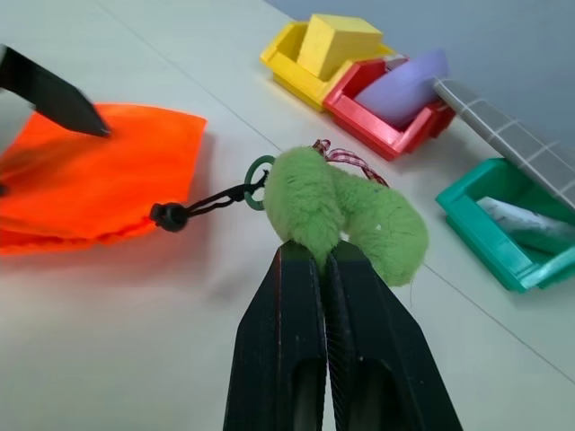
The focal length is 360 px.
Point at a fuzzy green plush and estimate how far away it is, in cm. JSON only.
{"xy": [314, 201], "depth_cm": 9.6}
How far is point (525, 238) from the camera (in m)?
0.365
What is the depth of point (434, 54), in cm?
40.5
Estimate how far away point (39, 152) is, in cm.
27.1
